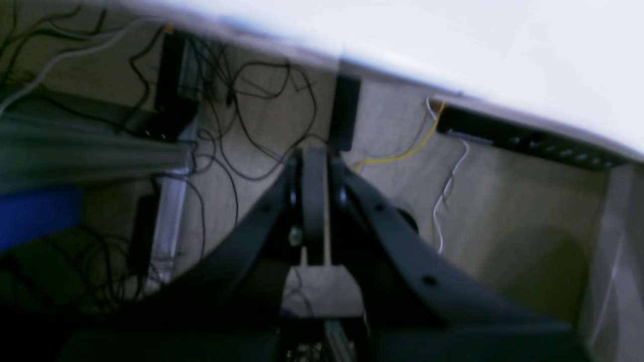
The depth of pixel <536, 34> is 13.5 centimeters.
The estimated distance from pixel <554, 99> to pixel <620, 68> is 4.5 centimeters.
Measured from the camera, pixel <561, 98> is 14.4 centimeters away.
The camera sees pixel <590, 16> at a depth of 13.9 centimeters.
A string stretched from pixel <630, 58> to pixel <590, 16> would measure 3.7 centimeters.
